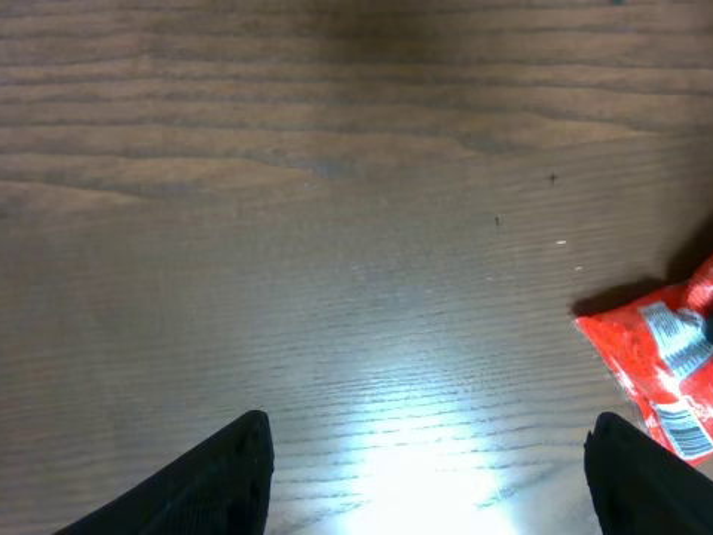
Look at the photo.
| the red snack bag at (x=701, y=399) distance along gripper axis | 12.6 cm |
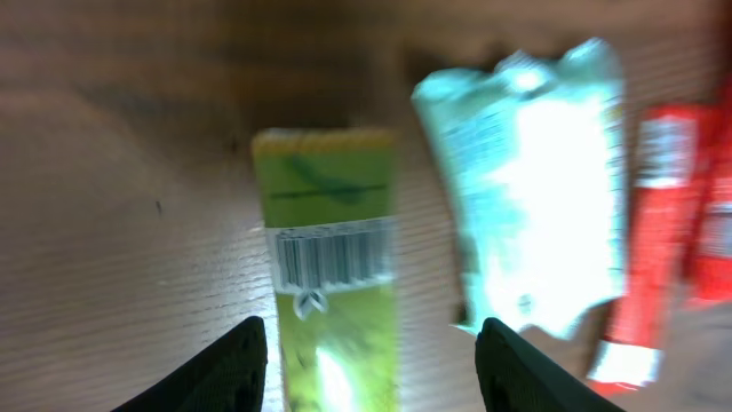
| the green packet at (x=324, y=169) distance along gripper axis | 2.2 cm |
